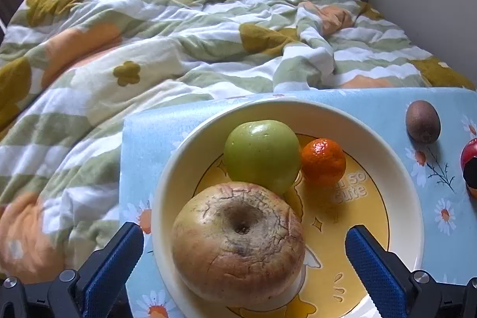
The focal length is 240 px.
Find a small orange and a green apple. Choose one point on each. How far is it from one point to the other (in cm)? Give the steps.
Small orange: pixel (324, 163), depth ~ 16.7 cm
Green apple: pixel (261, 152), depth ~ 15.1 cm
Gap across the image ~ 4.7 cm
Depth gap = 16.7 - 15.1 = 1.6 cm
Distance = sqrt(gap across the image**2 + depth gap**2) = sqrt(4.7**2 + 1.6**2) = 5.0 cm
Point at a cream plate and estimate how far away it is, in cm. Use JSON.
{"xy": [326, 316], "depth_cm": 13.6}
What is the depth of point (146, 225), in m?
0.17
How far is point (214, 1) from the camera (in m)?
0.81
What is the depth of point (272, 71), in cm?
54.2
